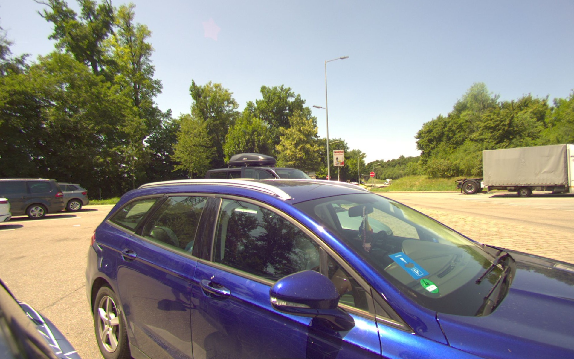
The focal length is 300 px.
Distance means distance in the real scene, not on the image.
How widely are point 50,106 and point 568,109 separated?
52172 millimetres

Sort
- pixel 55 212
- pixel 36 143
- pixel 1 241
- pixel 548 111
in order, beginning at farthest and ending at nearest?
pixel 548 111 → pixel 36 143 → pixel 55 212 → pixel 1 241

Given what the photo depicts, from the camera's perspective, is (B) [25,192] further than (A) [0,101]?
No

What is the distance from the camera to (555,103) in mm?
37142

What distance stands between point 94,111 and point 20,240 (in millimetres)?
25893

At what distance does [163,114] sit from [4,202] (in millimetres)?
35605

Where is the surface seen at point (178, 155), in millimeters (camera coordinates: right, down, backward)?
(-10894, -2383, -31365)

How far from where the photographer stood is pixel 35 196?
41.4 ft

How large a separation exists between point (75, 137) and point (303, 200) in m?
30.5

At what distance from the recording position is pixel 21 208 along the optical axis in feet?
40.4

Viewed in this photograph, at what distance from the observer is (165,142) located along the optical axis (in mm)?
37027

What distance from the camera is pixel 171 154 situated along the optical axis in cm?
3756

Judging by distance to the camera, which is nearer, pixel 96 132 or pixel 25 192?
pixel 25 192

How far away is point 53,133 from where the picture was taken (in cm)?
2346

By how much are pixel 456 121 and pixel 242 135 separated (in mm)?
35822

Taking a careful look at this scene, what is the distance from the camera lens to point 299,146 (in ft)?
78.7

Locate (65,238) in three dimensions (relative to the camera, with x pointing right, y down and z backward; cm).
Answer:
(-603, 162, -827)

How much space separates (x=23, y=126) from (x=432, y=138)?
4882cm

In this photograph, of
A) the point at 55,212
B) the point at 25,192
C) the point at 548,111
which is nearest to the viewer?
the point at 25,192

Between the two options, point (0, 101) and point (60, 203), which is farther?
point (0, 101)

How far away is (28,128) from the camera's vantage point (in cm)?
2254

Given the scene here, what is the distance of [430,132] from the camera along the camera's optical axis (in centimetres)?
4711

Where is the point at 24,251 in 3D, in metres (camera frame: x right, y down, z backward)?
(-5.77, 1.59, -6.68)
